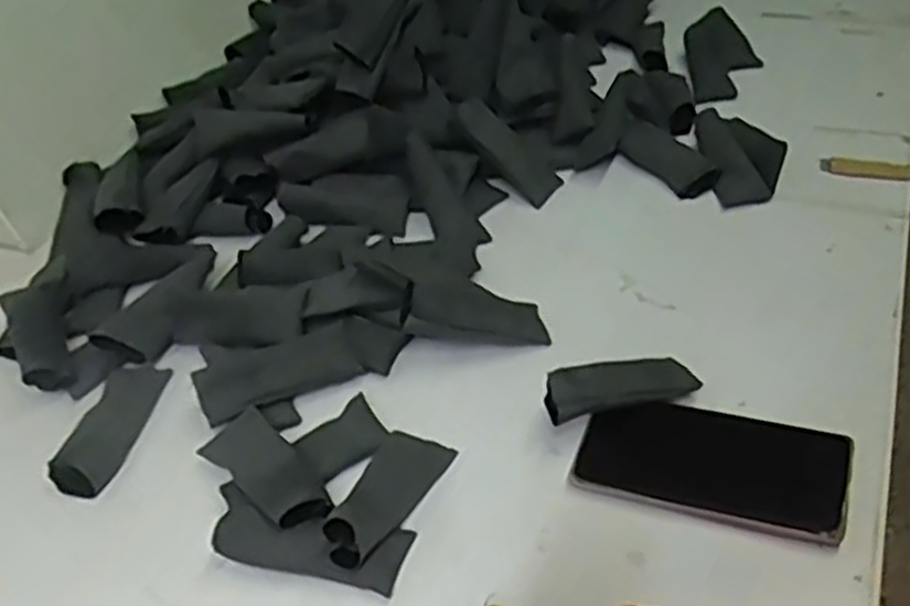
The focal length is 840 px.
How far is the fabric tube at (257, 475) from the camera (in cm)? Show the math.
Edges: (229, 423), (320, 517)
Physical size across the view ≈ 7.8 cm
Size in the image = √((320 − 229)² + (517 − 423)²) = 131 px
Distance from the camera = focal length × physical size ÷ size in the image = 840 × 7.8 ÷ 131 = 50.0 cm
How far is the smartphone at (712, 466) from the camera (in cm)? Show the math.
Edges: (583, 435), (848, 495)
Physical size across the view ≈ 16.5 cm
Size in the image = √((848 − 583)² + (495 − 435)²) = 272 px
Distance from the camera = focal length × physical size ÷ size in the image = 840 × 16.5 ÷ 272 = 51.0 cm
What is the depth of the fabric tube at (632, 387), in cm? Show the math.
Edges: (543, 403), (689, 370)
Physical size across the view ≈ 9.5 cm
Size in the image = √((689 − 543)² + (403 − 370)²) = 150 px
Distance from the camera = focal length × physical size ÷ size in the image = 840 × 9.5 ÷ 150 = 53.2 cm
